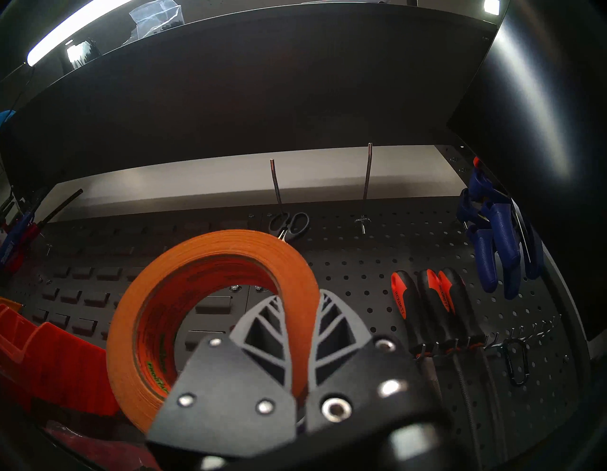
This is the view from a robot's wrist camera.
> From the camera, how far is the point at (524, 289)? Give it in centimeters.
28.2 centimetres
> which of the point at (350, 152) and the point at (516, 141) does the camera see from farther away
the point at (350, 152)
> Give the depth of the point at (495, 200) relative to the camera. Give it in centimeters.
26.7 centimetres
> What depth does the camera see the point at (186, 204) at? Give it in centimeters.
66.0 centimetres
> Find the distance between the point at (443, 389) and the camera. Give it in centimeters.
21.9 centimetres
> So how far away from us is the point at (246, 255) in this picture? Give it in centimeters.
13.7 centimetres
